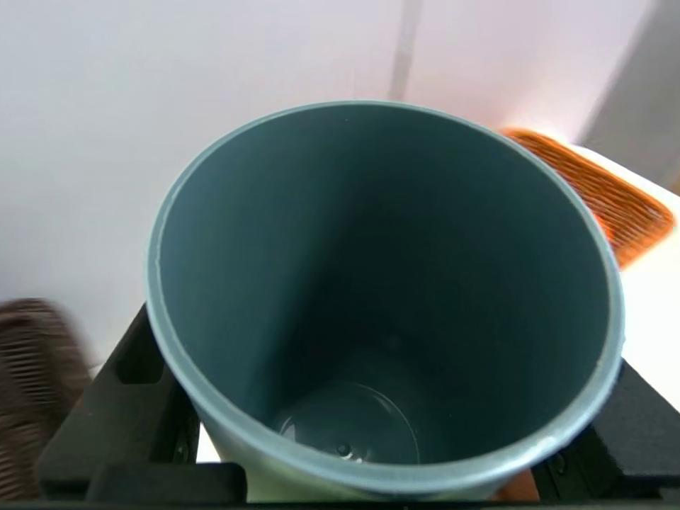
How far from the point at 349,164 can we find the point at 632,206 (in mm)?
451

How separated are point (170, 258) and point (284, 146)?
0.04 m

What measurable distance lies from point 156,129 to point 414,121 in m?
0.22

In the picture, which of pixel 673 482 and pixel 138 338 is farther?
pixel 138 338

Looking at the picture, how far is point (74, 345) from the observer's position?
270mm

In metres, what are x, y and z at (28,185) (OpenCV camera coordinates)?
(-0.178, -0.040, 0.248)

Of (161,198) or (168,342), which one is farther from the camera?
(161,198)

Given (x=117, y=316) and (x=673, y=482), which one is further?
(x=117, y=316)

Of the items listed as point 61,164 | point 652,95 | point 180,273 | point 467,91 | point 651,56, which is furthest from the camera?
point 652,95

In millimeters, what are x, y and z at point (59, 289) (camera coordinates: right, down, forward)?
(-194, 24, 301)

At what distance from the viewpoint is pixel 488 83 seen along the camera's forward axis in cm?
46.5

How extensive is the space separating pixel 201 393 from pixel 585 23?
59.1 centimetres

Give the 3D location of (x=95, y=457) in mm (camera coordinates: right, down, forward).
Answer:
(-40, 33, 72)

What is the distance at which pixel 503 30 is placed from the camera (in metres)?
0.43

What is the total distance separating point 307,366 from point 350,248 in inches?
2.20

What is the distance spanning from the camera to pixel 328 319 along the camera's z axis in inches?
6.25

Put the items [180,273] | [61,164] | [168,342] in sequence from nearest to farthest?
[168,342] → [180,273] → [61,164]

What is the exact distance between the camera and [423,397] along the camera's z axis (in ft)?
0.52

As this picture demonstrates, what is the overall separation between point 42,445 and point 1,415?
0.117 feet

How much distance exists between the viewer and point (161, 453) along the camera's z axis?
0.256ft

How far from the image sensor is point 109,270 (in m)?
0.32

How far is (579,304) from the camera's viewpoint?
8.8 centimetres

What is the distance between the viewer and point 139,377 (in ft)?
0.30
